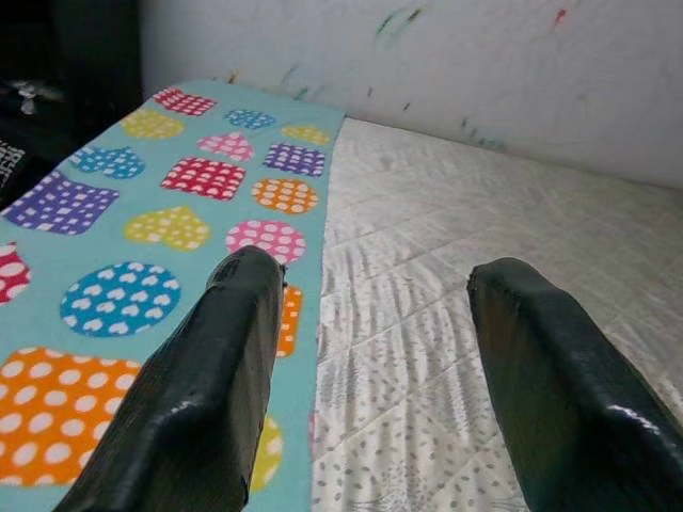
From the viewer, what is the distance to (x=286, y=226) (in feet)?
2.512

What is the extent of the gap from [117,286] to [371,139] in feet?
2.707

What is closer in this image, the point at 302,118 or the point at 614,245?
the point at 614,245

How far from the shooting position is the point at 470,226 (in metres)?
0.904

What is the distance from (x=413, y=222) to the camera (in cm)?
86.9

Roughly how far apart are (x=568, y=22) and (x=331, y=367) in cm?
119.7

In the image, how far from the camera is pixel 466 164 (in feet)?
3.949

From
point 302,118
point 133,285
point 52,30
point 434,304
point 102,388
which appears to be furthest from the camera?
point 302,118

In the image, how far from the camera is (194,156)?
894 mm

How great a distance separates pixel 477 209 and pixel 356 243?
0.361 meters

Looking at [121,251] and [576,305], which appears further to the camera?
[121,251]

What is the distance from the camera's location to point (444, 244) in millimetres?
823

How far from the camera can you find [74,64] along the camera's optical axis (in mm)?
968

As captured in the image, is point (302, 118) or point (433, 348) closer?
point (433, 348)

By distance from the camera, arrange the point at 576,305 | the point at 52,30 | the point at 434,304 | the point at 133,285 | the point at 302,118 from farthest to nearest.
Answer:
the point at 302,118 > the point at 52,30 > the point at 434,304 > the point at 133,285 > the point at 576,305

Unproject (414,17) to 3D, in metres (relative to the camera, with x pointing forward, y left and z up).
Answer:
(1.196, -0.202, 0.653)

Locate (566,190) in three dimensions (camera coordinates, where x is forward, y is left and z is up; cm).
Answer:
(120.7, -62.7, 17.5)

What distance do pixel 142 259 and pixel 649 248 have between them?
42.48 inches

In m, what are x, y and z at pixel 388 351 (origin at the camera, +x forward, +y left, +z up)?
(0.573, -0.063, -0.130)

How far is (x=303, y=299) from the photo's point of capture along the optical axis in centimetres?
62.3

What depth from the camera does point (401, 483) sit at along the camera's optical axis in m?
0.432

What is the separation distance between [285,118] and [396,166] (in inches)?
13.09

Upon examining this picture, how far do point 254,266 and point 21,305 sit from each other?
1.846ft
